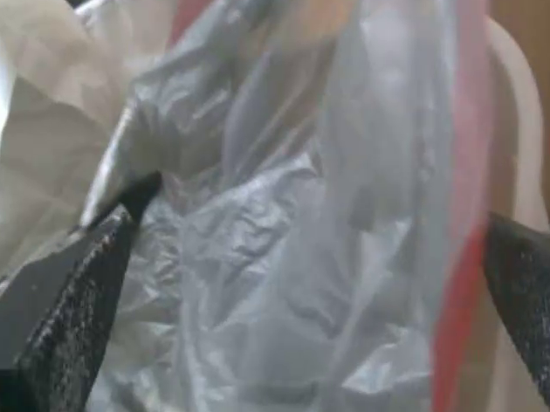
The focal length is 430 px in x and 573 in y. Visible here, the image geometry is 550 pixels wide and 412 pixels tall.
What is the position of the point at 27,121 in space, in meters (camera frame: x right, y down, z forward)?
(-0.211, -0.054, 0.354)

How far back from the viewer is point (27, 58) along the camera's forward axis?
1.098 ft

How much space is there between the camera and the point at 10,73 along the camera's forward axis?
1.049 feet

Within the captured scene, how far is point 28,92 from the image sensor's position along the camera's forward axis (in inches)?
13.43

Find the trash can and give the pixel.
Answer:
[519, 191]

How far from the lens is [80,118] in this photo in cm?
37.9

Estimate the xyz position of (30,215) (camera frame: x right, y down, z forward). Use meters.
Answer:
(-0.224, 0.006, 0.379)

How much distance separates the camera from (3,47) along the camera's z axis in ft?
1.05

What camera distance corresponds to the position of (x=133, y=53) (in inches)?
17.75

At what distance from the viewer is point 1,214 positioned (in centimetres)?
36.2

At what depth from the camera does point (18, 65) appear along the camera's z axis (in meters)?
0.33

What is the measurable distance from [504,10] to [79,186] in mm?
461
